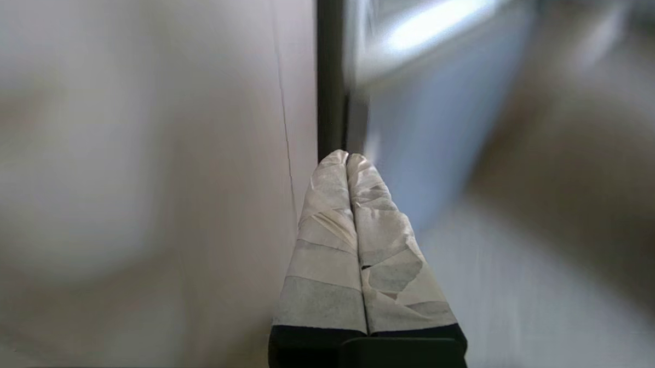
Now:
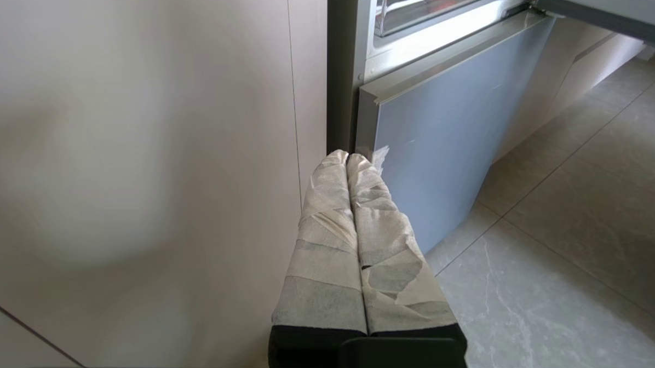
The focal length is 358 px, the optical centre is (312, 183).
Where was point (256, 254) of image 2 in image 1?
[249, 252]
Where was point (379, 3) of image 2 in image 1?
[371, 2]
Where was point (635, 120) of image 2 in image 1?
[623, 95]
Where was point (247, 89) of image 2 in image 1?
[234, 96]
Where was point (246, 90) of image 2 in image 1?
[233, 97]
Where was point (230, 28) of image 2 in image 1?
[214, 37]
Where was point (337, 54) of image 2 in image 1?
[326, 52]
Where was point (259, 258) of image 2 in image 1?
[252, 255]
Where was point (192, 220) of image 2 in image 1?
[183, 227]
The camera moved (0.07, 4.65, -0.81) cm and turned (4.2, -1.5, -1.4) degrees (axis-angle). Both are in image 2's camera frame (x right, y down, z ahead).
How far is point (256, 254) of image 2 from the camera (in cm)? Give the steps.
Match in image 1: (249, 252)
Lens distortion: small
Corrected for the turn = (249, 252) rotated by (-4.2, 1.5, 1.4) degrees = (256, 278)
Disparity in y = 278 − 254 = 24 px
Pixels from centre = 278 − 183 = 95 px
Depth = (focal length × move down − pixels from centre × move ahead) ÷ disparity = (358 × 4.65 − 95 × (-0.81)) ÷ 24 = (1664.7 − (-76.95)) ÷ 24 = 1741.65 ÷ 24 = 72.6 cm
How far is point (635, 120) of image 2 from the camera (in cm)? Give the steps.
Match in image 1: (623, 95)
Lens distortion: small
Corrected for the turn = (623, 95) rotated by (-4.2, 1.5, 1.4) degrees = (637, 128)
Disparity in y = 128 − 120 = 8 px, too small to triangulate
Estimated depth ≈ 180.2 cm
